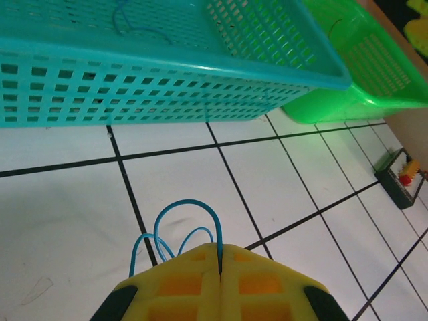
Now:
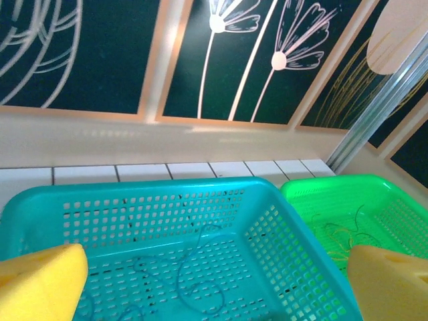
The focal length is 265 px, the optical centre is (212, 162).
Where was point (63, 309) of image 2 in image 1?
on the gripper
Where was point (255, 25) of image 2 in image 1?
out of view
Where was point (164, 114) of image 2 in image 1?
out of view
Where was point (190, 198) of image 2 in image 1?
out of view
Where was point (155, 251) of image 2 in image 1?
out of view
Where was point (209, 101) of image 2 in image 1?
out of view
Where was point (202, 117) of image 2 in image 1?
out of view
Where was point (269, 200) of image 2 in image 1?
out of view
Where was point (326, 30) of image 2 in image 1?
out of view
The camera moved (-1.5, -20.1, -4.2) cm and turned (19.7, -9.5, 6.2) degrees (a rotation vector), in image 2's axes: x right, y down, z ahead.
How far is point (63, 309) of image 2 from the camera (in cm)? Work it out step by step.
Same point in image 1: it moves with the camera, so can't triangulate
Depth: about 8.2 cm
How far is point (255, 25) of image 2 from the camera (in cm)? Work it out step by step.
Same point in image 1: out of view, so can't triangulate
Depth: about 41.3 cm
